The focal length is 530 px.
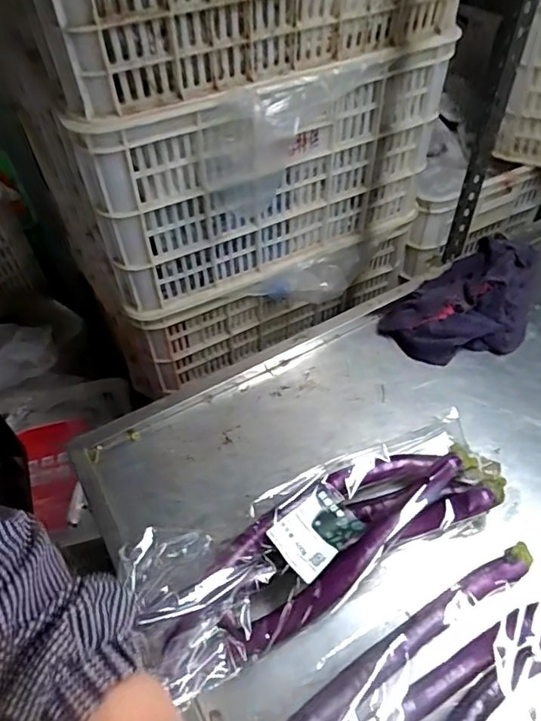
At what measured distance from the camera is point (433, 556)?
0.535m

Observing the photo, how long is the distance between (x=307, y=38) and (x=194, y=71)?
16.8cm

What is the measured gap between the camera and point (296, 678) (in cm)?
45.7

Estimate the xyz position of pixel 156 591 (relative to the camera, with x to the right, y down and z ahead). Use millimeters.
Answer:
(-93, 188, 427)

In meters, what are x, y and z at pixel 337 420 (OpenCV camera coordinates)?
(0.083, 0.074, 0.651)

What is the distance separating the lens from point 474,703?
0.429 meters

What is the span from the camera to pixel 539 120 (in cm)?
113.3

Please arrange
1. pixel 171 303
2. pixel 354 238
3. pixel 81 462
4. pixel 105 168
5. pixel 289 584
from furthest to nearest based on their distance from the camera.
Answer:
pixel 354 238
pixel 171 303
pixel 105 168
pixel 81 462
pixel 289 584

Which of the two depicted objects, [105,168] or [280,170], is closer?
[105,168]

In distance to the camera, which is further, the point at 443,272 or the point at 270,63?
the point at 443,272

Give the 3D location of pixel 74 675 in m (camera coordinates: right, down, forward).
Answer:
(-0.105, 0.169, 0.280)

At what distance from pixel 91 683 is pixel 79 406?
3.820 ft

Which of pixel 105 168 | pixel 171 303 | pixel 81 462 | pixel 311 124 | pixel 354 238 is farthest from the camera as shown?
pixel 354 238

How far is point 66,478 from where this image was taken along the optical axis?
1.229 metres

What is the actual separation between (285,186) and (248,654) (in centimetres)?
67.7

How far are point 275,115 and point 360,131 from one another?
24.4 centimetres

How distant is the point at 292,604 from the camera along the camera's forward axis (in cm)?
47.7

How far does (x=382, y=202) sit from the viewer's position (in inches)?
39.95

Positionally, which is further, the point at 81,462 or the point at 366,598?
the point at 81,462

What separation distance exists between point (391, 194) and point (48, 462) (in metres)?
0.952

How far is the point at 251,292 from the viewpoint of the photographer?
3.119 ft

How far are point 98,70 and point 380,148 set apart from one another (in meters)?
0.496

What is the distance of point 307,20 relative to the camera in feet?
2.340
